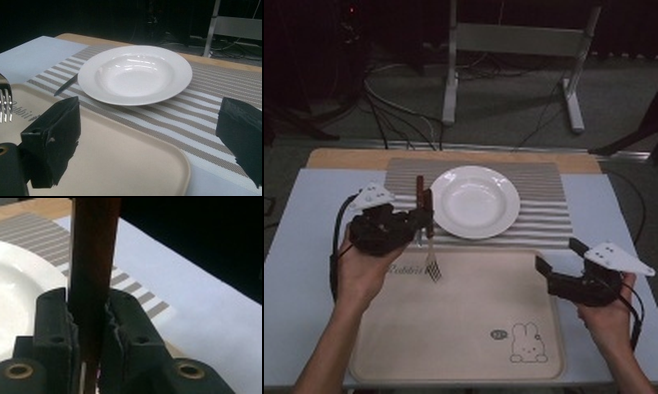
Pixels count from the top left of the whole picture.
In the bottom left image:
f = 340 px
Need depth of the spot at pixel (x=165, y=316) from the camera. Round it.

Approximately 18 inches.

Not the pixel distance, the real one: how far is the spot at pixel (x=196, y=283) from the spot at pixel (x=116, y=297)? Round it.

I get 18 inches.

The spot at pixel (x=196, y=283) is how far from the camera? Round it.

Somewhere near 21 inches.

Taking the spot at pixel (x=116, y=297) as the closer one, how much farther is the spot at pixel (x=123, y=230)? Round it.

20 inches behind.

